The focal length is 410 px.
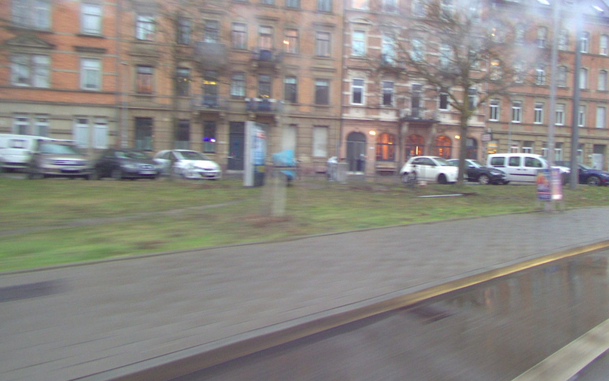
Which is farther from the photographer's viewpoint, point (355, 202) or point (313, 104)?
point (313, 104)

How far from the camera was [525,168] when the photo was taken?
2190cm

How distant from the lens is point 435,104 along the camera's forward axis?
33267 mm

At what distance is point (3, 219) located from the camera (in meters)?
8.16

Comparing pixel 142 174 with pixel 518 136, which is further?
pixel 518 136

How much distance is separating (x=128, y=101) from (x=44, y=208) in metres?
21.3

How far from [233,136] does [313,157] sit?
6.24m

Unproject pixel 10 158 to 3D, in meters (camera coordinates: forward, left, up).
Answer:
(24.20, 16.64, 1.79)

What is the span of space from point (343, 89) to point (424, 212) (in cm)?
2286

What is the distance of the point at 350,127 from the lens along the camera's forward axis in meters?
32.1

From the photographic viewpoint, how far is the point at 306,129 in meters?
31.4

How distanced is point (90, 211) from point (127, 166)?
7883 millimetres

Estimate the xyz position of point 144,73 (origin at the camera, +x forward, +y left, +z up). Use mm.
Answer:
(29107, 11218, 7969)

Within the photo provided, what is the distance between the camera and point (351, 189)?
1558 cm

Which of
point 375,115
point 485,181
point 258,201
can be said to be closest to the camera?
point 258,201

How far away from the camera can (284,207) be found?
34.6 feet

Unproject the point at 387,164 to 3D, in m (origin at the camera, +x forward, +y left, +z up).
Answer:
(32.92, -6.79, 2.05)

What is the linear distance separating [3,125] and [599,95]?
158 feet

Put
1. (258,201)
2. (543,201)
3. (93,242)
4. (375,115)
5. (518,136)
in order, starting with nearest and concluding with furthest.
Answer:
(93,242) → (258,201) → (543,201) → (375,115) → (518,136)

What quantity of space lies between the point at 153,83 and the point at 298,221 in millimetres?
24494

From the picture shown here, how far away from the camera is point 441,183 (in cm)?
1936

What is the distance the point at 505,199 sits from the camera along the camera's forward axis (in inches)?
557

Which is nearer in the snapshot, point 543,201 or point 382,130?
point 543,201
